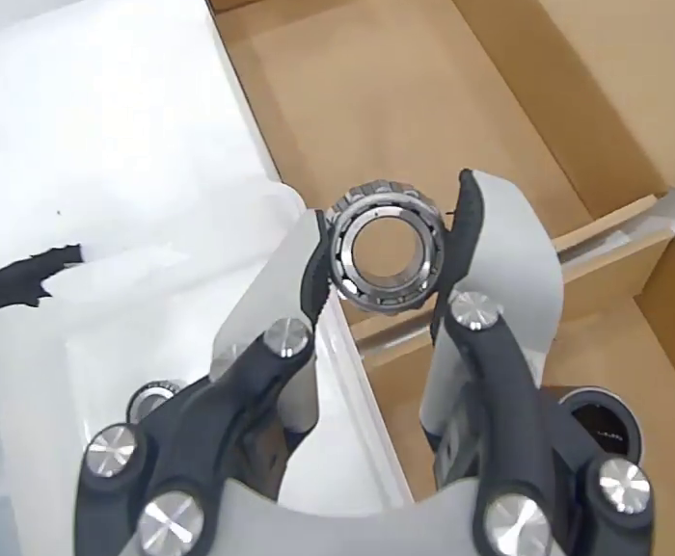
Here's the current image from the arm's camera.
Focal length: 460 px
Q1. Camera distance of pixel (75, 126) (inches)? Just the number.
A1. 14.5

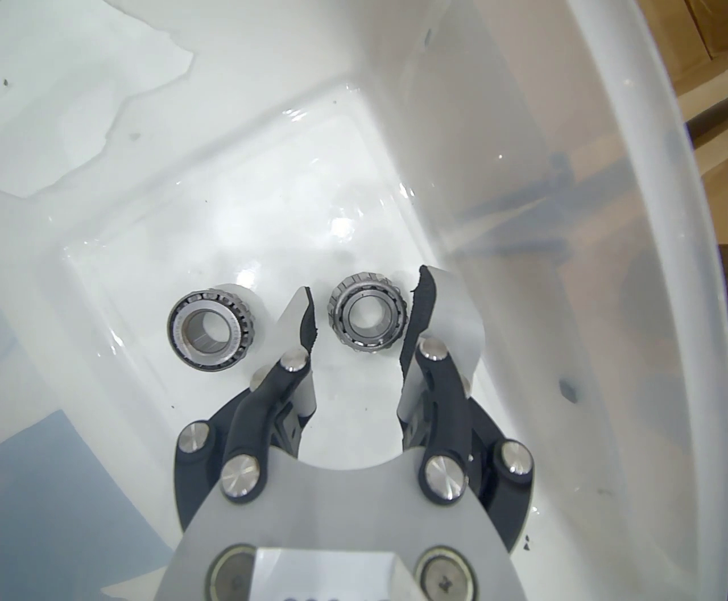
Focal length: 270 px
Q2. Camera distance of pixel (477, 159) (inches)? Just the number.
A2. 3.2

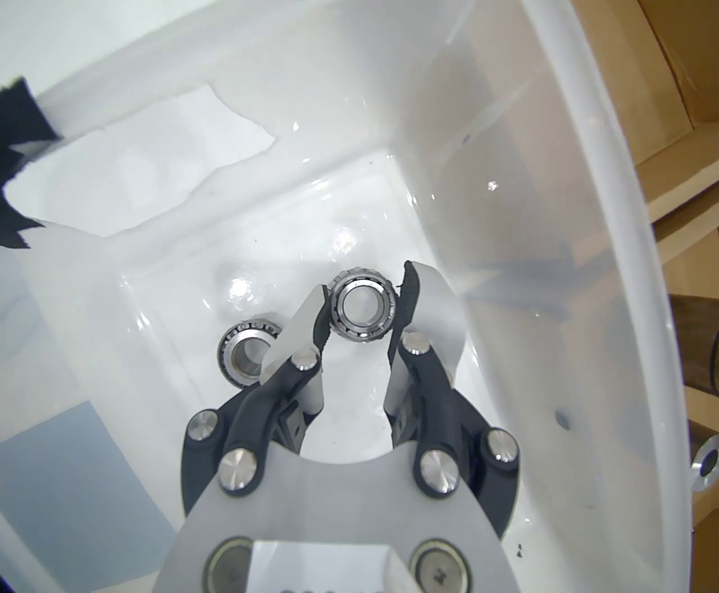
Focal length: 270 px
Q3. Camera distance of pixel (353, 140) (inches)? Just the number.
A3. 5.7

